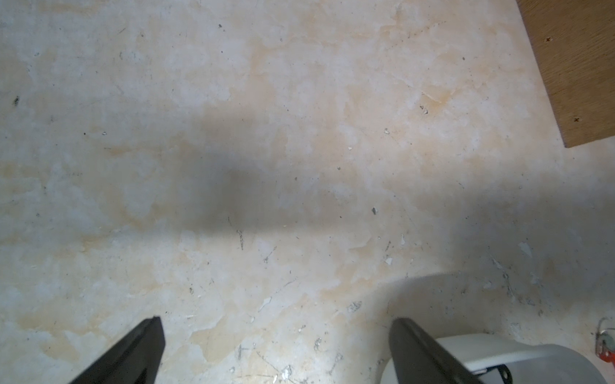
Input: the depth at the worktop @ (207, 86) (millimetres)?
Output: I'd estimate 221 millimetres.
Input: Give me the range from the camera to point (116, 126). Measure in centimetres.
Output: About 19.4 centimetres.
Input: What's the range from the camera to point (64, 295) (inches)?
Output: 6.5 inches or so.
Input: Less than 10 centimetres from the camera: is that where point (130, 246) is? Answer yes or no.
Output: no
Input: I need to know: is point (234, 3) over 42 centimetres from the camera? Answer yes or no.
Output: no
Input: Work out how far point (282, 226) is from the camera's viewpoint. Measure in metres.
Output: About 0.219 metres from the camera.
